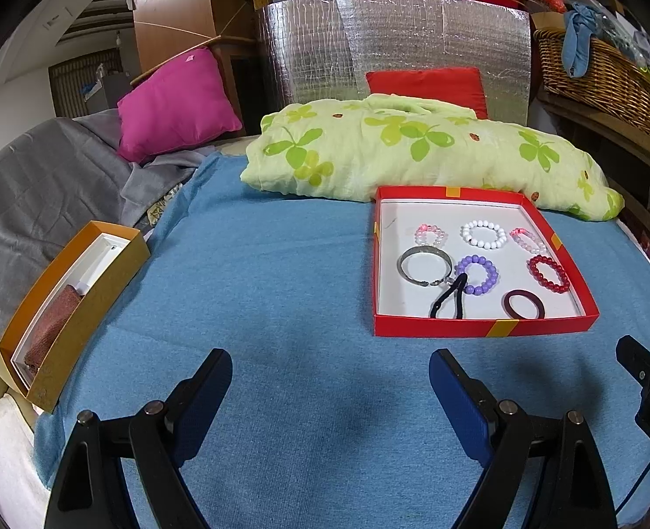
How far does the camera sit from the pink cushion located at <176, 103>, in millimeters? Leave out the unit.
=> 571
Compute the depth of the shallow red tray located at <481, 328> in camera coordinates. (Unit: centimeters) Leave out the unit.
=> 20.5
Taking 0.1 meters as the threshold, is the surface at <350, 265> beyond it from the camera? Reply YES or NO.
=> YES
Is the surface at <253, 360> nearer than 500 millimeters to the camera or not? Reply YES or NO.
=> YES
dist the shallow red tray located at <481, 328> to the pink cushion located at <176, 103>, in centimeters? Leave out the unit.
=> 84.0
